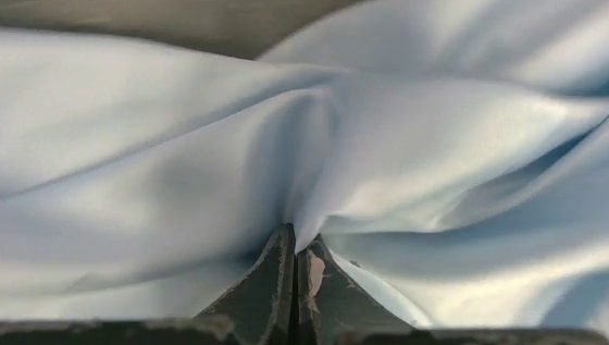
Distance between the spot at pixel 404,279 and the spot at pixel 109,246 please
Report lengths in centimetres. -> 9.6
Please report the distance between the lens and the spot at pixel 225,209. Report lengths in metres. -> 0.148
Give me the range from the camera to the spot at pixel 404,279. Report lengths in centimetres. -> 15.8
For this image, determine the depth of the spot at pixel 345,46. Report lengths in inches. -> 5.9
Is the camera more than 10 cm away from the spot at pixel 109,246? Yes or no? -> yes
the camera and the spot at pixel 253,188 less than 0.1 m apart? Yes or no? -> no
